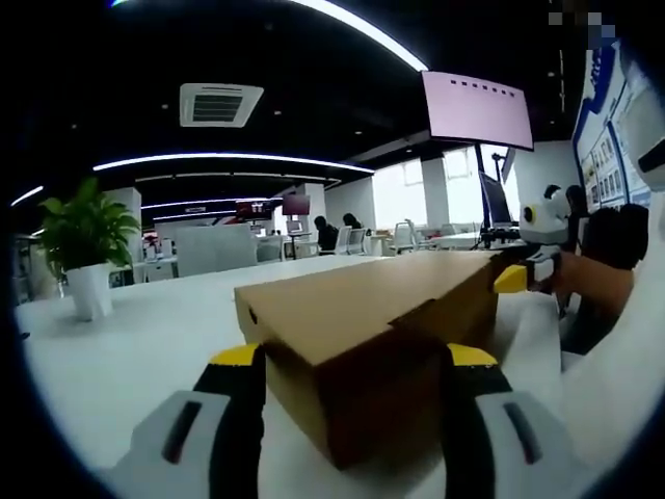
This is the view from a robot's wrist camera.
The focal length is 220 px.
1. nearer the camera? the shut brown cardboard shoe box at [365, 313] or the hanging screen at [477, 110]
shut brown cardboard shoe box
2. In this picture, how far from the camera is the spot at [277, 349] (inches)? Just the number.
3.7
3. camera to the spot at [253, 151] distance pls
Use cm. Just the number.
367.2
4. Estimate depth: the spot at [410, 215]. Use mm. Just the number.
5275
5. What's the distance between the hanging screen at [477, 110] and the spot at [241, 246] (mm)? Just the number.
1390
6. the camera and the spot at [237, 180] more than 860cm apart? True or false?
false
